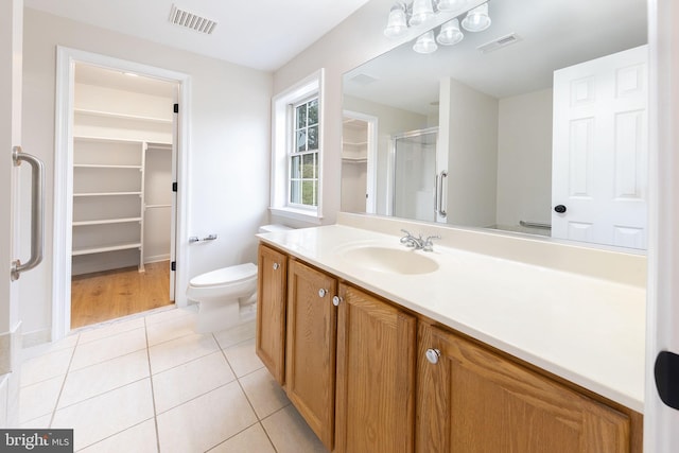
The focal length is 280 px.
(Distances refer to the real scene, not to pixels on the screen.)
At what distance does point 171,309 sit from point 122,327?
0.38 meters

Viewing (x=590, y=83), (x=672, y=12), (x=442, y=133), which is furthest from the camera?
(x=442, y=133)

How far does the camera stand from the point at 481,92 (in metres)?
1.23

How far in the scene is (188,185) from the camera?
2.47 metres

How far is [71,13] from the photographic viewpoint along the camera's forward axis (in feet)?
6.24

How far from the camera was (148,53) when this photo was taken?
226 centimetres

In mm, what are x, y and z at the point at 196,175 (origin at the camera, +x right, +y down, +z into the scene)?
(-1301, -464, 2525)

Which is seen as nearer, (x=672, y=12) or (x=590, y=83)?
(x=672, y=12)

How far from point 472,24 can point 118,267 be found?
4452 millimetres

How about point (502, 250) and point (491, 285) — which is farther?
point (502, 250)

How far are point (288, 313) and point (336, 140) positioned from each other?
132 cm

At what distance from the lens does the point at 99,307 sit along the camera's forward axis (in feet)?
8.21

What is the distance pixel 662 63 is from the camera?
289 mm

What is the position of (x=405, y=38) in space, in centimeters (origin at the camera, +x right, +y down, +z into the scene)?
(37, -105, 154)

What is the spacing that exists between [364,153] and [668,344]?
1696 mm

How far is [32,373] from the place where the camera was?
1.62m

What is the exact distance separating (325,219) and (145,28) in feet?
6.46

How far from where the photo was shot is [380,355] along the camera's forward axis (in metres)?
0.83

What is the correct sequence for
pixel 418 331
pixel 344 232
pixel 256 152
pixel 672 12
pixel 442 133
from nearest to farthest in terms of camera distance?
pixel 672 12, pixel 418 331, pixel 442 133, pixel 344 232, pixel 256 152

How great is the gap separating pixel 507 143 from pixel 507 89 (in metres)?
0.22

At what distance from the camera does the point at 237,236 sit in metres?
2.83

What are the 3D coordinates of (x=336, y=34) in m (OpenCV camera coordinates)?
(-0.02, -1.41, 2.03)

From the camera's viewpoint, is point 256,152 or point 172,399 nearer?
point 172,399
